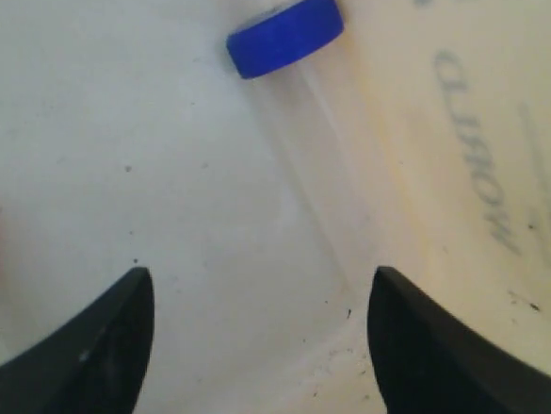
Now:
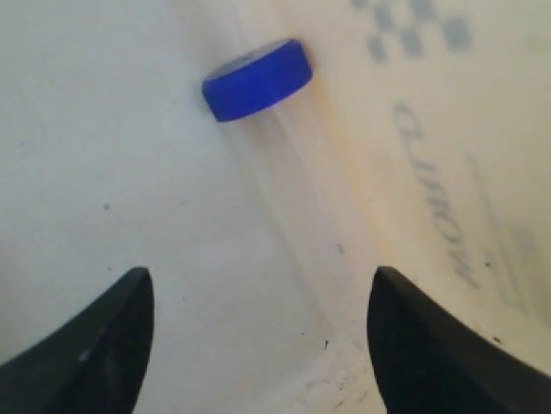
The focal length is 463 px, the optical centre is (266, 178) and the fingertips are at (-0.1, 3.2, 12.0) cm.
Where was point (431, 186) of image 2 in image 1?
[472, 143]
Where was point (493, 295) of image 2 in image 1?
[535, 260]
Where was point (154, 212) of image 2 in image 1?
[175, 177]
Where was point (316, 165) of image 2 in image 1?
[344, 126]
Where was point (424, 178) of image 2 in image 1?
[464, 135]
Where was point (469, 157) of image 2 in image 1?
[521, 106]
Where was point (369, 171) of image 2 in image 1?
[401, 131]
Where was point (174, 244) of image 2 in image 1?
[194, 212]
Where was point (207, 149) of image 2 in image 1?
[230, 110]
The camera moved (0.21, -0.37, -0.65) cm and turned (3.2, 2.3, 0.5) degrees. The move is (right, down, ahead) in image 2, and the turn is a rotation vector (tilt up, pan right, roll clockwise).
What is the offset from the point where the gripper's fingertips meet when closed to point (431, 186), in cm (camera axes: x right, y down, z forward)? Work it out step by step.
Same point in image 1: (472, 143)
Lens distortion: small
Corrected for the turn = (472, 143) rotated by (-3.2, -2.3, -0.5) degrees = (449, 168)
Shift in x = 449 - 431 = 18 px
Pixels from centre = 449 - 266 = 183 px
Depth = (focal length * move right - pixels from centre * move ahead) / shift = (463 * 0.21 - 183 * (-0.65)) / 18 = (97.23 - (-118.95)) / 18 = 216.18 / 18 = 12.0 cm
Right of the camera = (x - centre x) * depth / focal length = (431 - 266) * 12.0 / 463 = 4.3 cm
Down from the camera = (y - centre y) * depth / focal length = (186 - 178) * 12.0 / 463 = 0.2 cm
Offset = (right, down, depth) - fingertips = (4.3, 0.2, 12.0) - (-0.1, 3.2, 12.0) = (4.4, -3.0, 0.0) cm
Is that point where the fingertips would close? no
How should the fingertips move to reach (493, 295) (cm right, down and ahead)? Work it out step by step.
Same point in image 1: (535, 260)
Lens distortion: small
Corrected for the turn = (535, 260) rotated by (-3.2, -2.3, -0.5) degrees = (514, 283)
Shift in x = 514 - 493 = 21 px
Pixels from centre = 514 - 266 = 248 px
Depth = (focal length * move right - pixels from centre * move ahead) / shift = (463 * 0.21 - 248 * (-0.65)) / 21 = (97.23 - (-161.2)) / 21 = 258.43 / 21 = 12.3 cm
Right of the camera = (x - centre x) * depth / focal length = (493 - 266) * 12.3 / 463 = 6.0 cm
Down from the camera = (y - centre y) * depth / focal length = (295 - 178) * 12.3 / 463 = 3.1 cm
Offset = (right, down, depth) - fingertips = (6.0, 3.1, 12.3) - (-0.1, 3.2, 12.0) = (6.1, -0.1, 0.3) cm
Is that point where the fingertips would close? no
